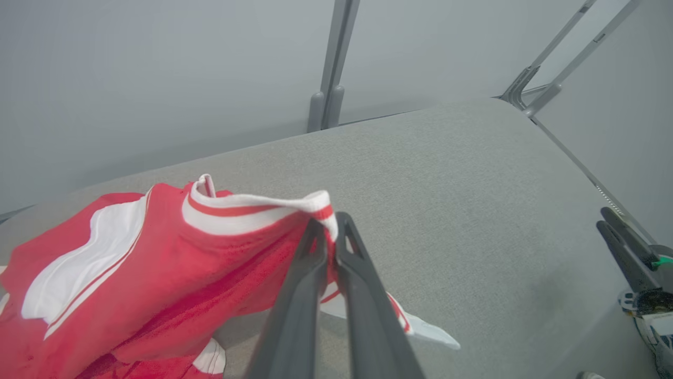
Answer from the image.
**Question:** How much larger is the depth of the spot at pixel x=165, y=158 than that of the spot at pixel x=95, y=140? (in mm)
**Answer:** 126 millimetres.

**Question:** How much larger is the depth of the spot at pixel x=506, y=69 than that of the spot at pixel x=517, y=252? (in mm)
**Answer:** 648 millimetres.

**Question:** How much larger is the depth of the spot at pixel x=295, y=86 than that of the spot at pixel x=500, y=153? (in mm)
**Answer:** 129 millimetres.

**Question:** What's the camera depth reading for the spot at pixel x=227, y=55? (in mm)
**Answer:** 515 millimetres.

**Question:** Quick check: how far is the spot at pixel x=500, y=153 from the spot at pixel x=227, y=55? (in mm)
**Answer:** 590 millimetres.

